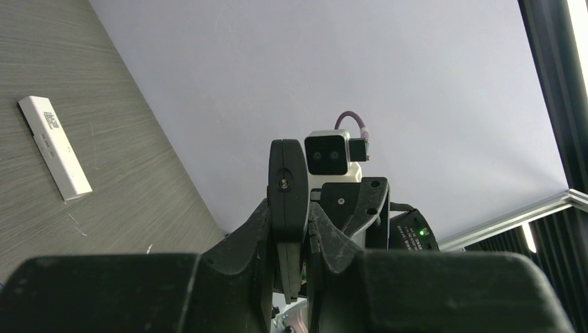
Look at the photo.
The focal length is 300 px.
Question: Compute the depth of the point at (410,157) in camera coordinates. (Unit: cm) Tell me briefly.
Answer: 81.8 cm or so.

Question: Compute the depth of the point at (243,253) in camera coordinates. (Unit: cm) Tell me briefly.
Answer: 7.9 cm or so.

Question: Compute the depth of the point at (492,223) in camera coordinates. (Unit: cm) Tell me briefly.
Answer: 85.3 cm or so.

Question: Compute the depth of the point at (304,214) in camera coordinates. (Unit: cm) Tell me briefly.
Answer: 9.8 cm or so.

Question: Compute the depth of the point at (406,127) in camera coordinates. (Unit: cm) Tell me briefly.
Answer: 79.8 cm or so.

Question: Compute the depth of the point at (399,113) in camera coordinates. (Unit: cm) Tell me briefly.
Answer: 78.8 cm or so.

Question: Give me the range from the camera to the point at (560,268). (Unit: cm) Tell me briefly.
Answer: Depth: 269.4 cm.

